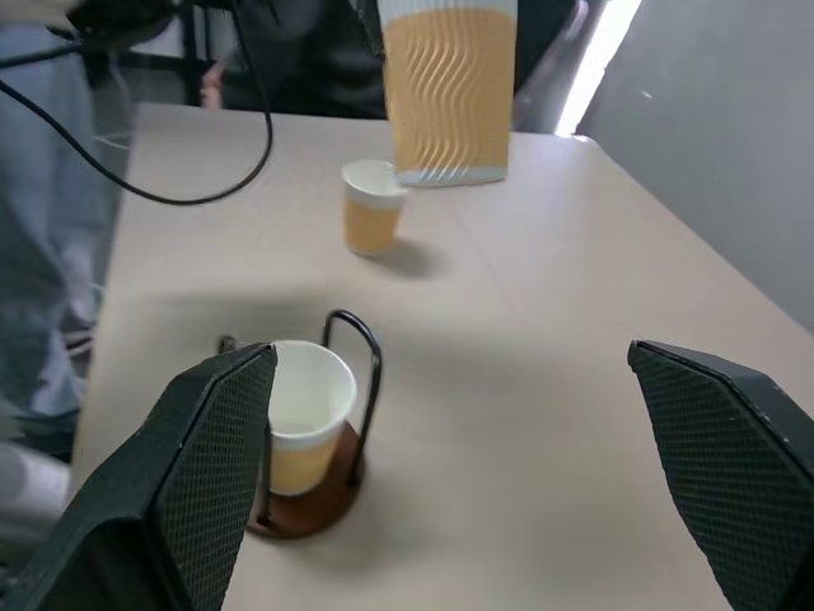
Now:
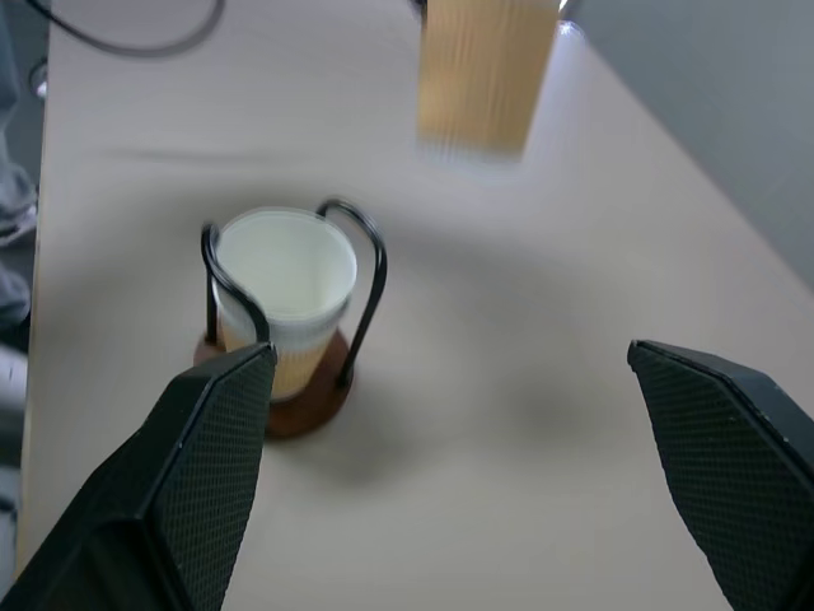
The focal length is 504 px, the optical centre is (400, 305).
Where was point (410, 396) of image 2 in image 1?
[420, 494]
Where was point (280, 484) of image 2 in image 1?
[289, 584]
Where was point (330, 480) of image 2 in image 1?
[338, 581]
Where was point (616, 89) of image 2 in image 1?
[628, 188]
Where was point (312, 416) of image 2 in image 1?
[322, 515]
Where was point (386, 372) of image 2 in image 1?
[397, 470]
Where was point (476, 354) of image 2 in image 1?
[488, 451]
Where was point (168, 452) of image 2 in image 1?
on the gripper
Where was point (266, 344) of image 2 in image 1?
on the gripper
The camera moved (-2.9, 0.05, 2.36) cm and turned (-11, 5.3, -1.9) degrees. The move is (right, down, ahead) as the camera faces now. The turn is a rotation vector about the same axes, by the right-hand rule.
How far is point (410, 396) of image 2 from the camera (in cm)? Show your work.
In image 1: (420, 494)
Lens distortion: small
Corrected for the turn = (420, 494) rotated by (11, -5.3, 1.9) degrees = (369, 390)
Disparity in x = 369 - 410 = -41 px
Pixels from centre = 369 - 400 = -31 px
Depth = (focal length * move right - pixels from centre * move ahead) / disparity = (504 * (-2.9) - (-31) * 2.36) / (-41) = (-1461.6 - (-73.16)) / (-41) = -1388.44 / (-41) = 33.9 cm
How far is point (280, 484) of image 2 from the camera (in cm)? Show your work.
In image 1: (289, 584)
Lens distortion: small
Corrected for the turn = (289, 584) rotated by (11, -5.3, 1.9) degrees = (243, 469)
Disparity in x = 243 - 280 = -37 px
Pixels from centre = 243 - 400 = -157 px
Depth = (focal length * move right - pixels from centre * move ahead) / disparity = (504 * (-2.9) - (-157) * 2.36) / (-37) = (-1461.6 - (-370.52)) / (-37) = -1091.08 / (-37) = 29.5 cm
